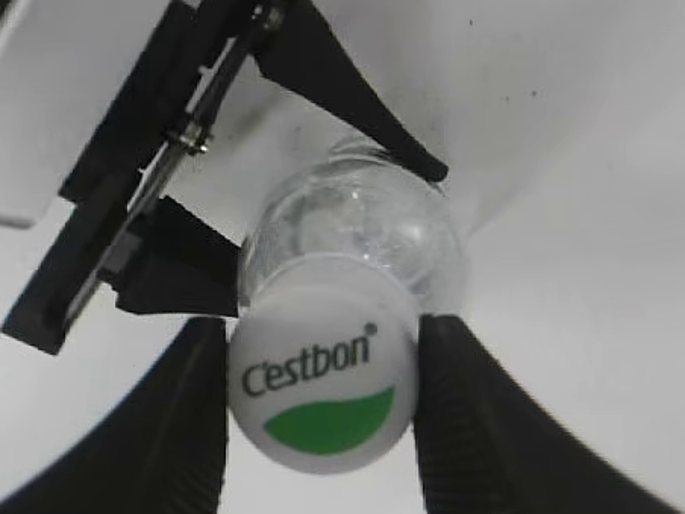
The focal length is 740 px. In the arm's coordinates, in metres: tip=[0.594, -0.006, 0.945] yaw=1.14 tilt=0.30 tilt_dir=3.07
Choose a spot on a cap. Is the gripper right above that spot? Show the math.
Cap: pixel (322, 387)
Where the gripper would land: (325, 373)
Offset right in the picture ≈ 0.000 m
Offset up in the picture ≈ 0.000 m
Picture right, in the arm's axes = (cos(yaw), sin(yaw)) = (cos(1.14), sin(1.14)) = (0.418, 0.909)
Picture up, in the arm's axes = (-sin(yaw), cos(yaw)) = (-0.909, 0.418)
Move = offset right × picture right + offset up × picture up = 0.000 × (0.418, 0.909) + 0.000 × (-0.909, 0.418) = (0.000, 0.000) m
New position = tip + move = (0.594, -0.006) + (0.000, 0.000) = (0.594, -0.006) m
Distance to move = √(0.000² + 0.000²) = 0.000 m
Lined up (within 0.02 m)? 0.000 < 0.02, so yes
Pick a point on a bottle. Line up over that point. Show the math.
Bottle: pixel (367, 223)
Where the gripper would land: (325, 373)
Offset right in the picture ≈ 0.006 m
Offset up in the picture ≈ 0.019 m
Picture right, in the arm's axes = (cos(yaw), sin(yaw)) = (cos(1.14), sin(1.14)) = (0.418, 0.909)
Picture up, in the arm's axes = (-sin(yaw), cos(yaw)) = (-0.909, 0.418)
Move = offset right × picture right + offset up × picture up = 0.006 × (0.418, 0.909) + 0.019 × (-0.909, 0.418) = (-0.015, 0.013) m
New position = tip + move = (0.594, -0.006) + (-0.015, 0.013) = (0.579, 0.007) m
Distance to move = √((-0.015)² + 0.013²) = 0.01985 m
Lined up already (within 0.02 m)? 0.01985 < 0.02, so yes
